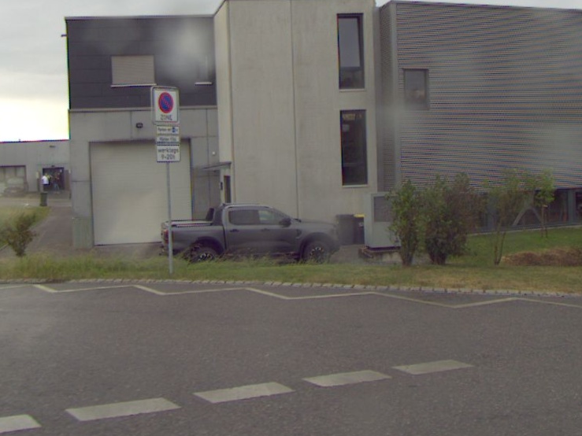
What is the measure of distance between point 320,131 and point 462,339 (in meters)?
20.9

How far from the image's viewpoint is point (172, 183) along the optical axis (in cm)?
3107

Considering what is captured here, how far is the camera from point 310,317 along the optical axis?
9128mm

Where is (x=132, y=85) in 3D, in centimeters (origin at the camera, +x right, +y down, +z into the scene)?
(-631, -506, 3013)

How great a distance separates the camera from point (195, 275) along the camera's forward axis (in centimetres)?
1372

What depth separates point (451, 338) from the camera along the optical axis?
817 centimetres

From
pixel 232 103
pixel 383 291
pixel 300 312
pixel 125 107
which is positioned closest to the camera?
pixel 300 312

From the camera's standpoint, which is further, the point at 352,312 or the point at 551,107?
the point at 551,107

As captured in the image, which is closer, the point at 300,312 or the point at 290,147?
the point at 300,312

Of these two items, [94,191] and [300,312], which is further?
[94,191]

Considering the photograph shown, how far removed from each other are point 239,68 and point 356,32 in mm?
4610

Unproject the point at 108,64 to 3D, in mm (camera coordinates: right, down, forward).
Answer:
(-7228, -5839, 29905)

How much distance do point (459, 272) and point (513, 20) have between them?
19.8m

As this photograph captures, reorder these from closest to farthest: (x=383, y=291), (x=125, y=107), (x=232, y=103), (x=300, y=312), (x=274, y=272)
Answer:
(x=300, y=312), (x=383, y=291), (x=274, y=272), (x=232, y=103), (x=125, y=107)

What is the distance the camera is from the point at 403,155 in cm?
2830

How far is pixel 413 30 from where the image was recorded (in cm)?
2817

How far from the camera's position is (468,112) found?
2952 cm

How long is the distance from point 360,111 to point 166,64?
25.9 feet

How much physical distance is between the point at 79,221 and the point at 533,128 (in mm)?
17943

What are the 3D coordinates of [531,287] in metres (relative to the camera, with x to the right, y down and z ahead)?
(3.63, 1.01, 12.37)

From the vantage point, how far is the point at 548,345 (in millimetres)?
7882

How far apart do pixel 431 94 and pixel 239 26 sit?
289 inches

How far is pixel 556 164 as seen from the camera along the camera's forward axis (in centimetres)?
3161
